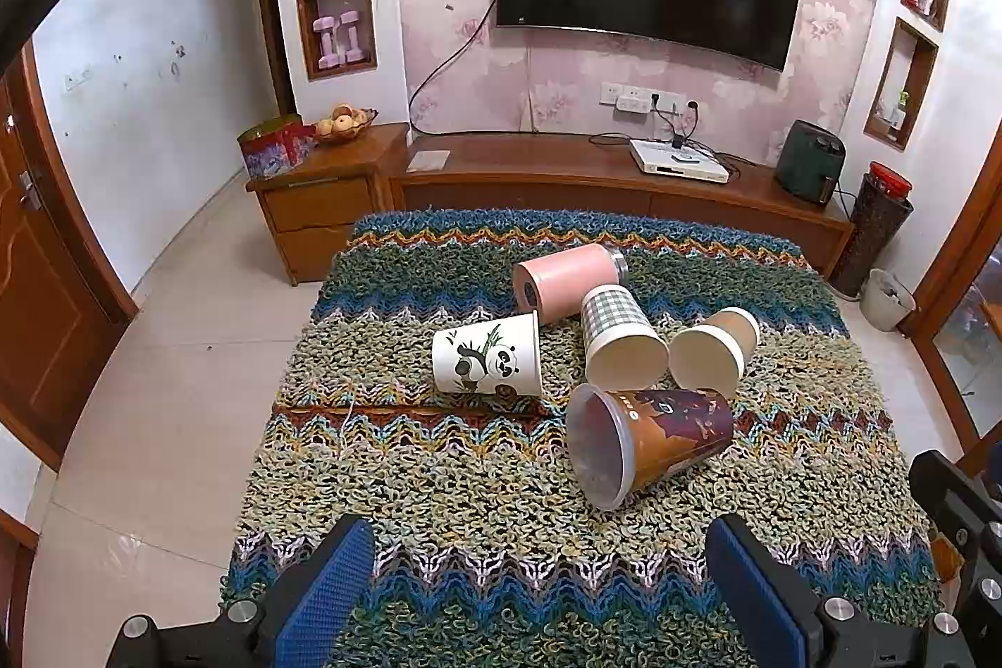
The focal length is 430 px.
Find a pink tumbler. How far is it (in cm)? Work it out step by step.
Location: (568, 279)
Edge pixels: (515, 299), (619, 269)
Span in the image = √((619 - 515)² + (299 - 269)²) = 108 px
Physical span ≈ 11.0 cm
Distance = focal length × physical span / span in the image = 430 × 11.0 / 108 = 43.8 cm
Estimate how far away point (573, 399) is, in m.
0.327
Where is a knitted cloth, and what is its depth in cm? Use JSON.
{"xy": [464, 561], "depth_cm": 30.1}
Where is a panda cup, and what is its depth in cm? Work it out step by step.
Location: (489, 356)
Edge pixels: (431, 361), (540, 355)
Span in the image = √((540 - 431)² + (361 - 355)²) = 109 px
Physical span ≈ 8.8 cm
Distance = focal length × physical span / span in the image = 430 × 8.8 / 109 = 34.7 cm
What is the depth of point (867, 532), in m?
0.308
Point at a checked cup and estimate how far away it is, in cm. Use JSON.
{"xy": [614, 337], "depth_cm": 33.8}
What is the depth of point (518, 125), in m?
1.469
